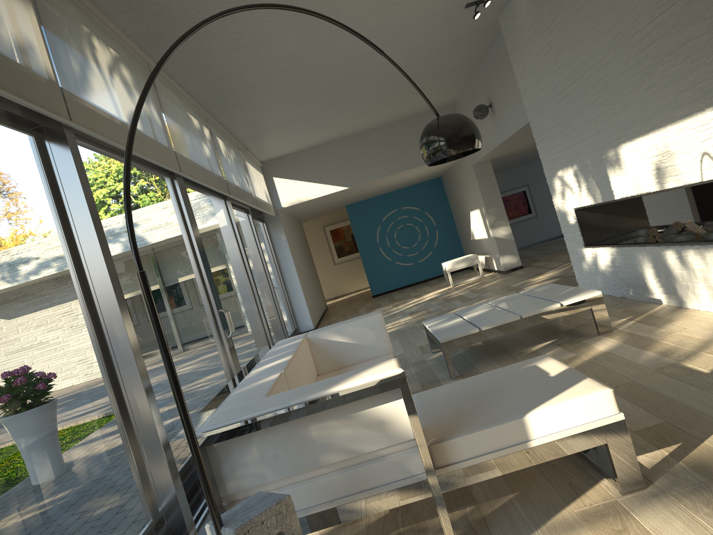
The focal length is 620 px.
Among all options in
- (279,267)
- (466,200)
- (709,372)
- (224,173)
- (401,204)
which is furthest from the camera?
(401,204)

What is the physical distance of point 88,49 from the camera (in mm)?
3572

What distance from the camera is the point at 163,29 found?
4.50m

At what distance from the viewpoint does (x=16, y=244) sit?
248 cm

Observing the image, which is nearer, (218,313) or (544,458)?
(544,458)

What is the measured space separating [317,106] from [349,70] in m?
1.22

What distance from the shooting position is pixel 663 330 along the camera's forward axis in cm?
410

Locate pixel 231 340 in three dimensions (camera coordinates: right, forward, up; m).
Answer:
(-1.00, 4.94, -0.65)

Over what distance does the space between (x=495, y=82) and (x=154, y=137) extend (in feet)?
16.4

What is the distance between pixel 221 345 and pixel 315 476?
273 centimetres

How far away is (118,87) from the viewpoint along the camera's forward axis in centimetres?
393

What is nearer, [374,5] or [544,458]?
[544,458]

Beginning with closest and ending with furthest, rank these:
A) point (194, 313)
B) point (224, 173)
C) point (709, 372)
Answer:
point (709, 372) < point (194, 313) < point (224, 173)

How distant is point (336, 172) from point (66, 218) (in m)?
7.84

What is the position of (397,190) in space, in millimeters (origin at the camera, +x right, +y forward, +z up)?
(927, 14054, 1570)

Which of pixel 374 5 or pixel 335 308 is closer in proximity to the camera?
pixel 374 5

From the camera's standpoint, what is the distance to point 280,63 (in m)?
5.95

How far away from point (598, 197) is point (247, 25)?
3.31m

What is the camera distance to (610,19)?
171 inches

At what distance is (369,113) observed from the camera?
9358 mm

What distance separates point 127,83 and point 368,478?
319cm

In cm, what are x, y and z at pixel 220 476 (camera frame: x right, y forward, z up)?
(-48, 216, -76)

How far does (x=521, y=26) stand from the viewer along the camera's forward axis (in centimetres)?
601
